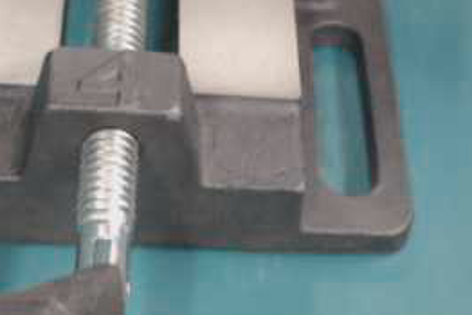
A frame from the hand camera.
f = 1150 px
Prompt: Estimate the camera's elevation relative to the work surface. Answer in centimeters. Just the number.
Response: 23.6

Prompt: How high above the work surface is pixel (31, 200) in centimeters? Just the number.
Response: 1.7

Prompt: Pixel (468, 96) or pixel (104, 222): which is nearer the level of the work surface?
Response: pixel (468, 96)

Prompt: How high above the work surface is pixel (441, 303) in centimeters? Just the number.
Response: 0.0

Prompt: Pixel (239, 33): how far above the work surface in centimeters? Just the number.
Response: 2.7

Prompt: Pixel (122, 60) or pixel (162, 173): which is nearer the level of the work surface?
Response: pixel (162, 173)

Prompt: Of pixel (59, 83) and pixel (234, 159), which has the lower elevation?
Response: pixel (234, 159)

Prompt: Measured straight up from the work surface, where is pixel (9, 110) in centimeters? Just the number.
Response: 2.6

